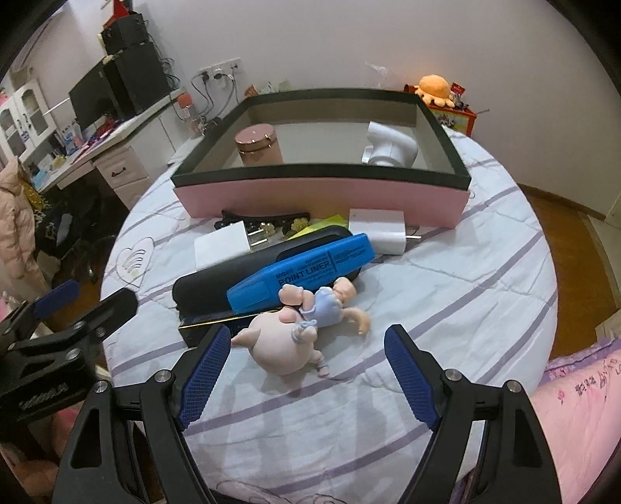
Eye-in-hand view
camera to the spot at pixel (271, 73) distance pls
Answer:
It's about 88.0 centimetres away.
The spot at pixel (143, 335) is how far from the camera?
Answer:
About 17.2 centimetres from the camera.
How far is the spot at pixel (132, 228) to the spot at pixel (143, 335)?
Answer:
16.5 centimetres
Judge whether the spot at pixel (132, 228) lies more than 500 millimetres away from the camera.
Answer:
no
